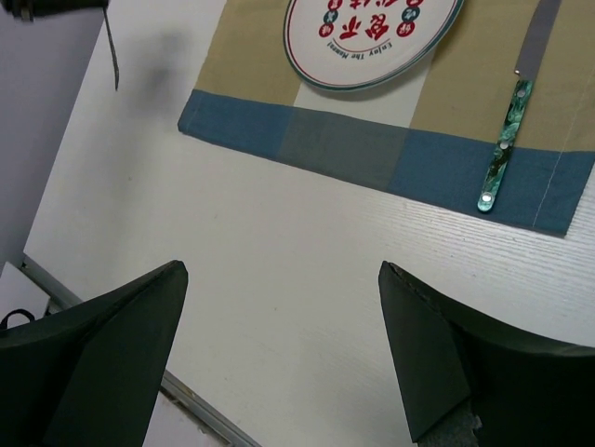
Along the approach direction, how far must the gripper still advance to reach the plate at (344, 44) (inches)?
13.1 inches ahead.
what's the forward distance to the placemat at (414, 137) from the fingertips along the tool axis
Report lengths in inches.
Approximately 8.1 inches.
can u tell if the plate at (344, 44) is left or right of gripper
I'd say right.
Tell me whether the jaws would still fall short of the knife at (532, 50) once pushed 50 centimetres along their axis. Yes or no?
No
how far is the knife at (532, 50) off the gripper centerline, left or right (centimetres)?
Approximately 20.5 centimetres right.
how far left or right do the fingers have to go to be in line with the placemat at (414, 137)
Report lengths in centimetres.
Estimate: 11.6 centimetres right.
